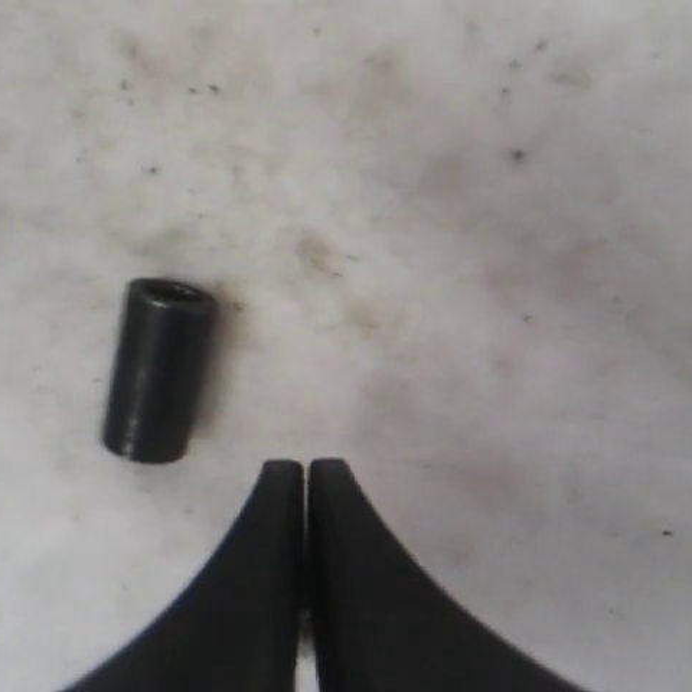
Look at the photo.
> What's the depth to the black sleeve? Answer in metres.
0.137 m
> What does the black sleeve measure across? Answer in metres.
0.018 m
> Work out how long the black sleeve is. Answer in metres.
0.037 m
